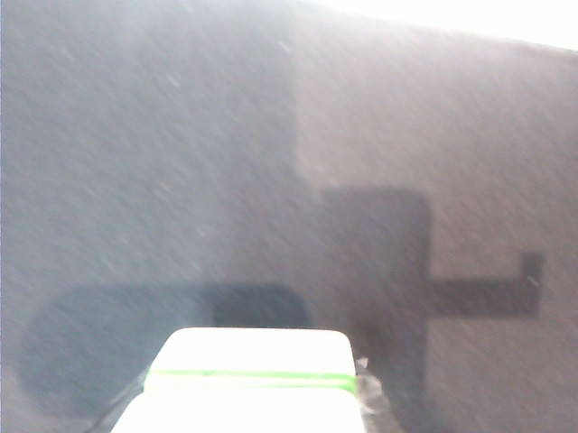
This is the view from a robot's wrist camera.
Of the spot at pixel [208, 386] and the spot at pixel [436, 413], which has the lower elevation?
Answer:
spot at pixel [436, 413]
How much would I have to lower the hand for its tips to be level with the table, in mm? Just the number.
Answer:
22
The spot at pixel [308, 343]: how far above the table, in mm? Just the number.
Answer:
28
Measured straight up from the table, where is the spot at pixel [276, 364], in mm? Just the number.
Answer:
35
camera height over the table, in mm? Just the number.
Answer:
110
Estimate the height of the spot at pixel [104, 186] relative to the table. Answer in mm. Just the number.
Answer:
0
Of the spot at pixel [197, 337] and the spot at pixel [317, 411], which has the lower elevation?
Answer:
spot at pixel [197, 337]
